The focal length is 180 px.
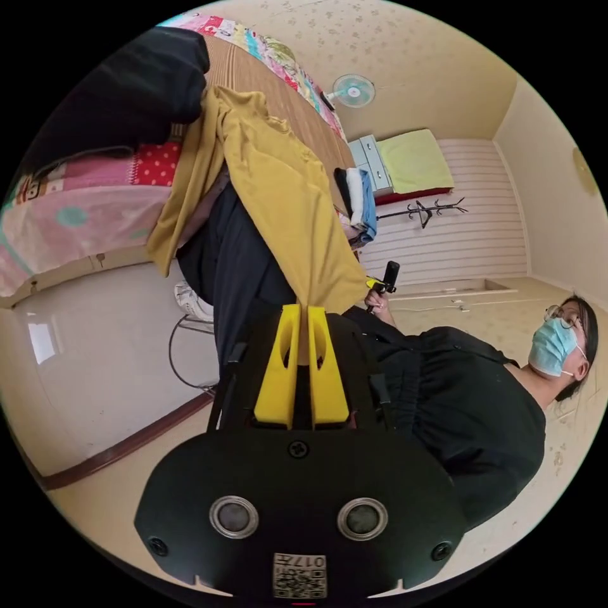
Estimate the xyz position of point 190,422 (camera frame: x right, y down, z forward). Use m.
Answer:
(-0.598, 0.571, 0.688)

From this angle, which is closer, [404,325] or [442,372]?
[442,372]

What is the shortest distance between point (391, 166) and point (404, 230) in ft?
3.386

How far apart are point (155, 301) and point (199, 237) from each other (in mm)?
542

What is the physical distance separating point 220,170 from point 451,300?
6.828ft

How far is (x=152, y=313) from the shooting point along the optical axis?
0.671 meters

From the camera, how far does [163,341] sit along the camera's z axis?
710mm

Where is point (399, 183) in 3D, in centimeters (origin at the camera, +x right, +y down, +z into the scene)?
(133.7, -184.0, 200.4)

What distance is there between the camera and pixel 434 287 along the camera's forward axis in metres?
2.448

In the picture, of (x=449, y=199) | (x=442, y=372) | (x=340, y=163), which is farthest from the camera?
(x=449, y=199)

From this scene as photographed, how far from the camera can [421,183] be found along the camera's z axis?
1.859 m

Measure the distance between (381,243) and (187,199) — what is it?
302.1 cm

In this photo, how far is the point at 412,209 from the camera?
2.171 meters

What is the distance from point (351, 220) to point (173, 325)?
44.51 inches

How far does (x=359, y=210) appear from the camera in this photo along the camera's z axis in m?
0.904

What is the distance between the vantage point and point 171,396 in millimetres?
713

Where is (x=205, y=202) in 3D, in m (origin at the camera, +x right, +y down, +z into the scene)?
(-0.231, -0.243, 0.323)

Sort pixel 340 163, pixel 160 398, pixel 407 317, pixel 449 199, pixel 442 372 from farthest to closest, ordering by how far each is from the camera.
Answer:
1. pixel 449 199
2. pixel 407 317
3. pixel 340 163
4. pixel 160 398
5. pixel 442 372

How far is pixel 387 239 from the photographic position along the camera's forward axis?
2660 mm

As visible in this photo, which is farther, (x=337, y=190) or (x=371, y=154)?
(x=371, y=154)

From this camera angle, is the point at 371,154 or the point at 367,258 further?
the point at 367,258

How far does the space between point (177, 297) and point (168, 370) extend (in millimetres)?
382

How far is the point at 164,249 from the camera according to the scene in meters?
0.375
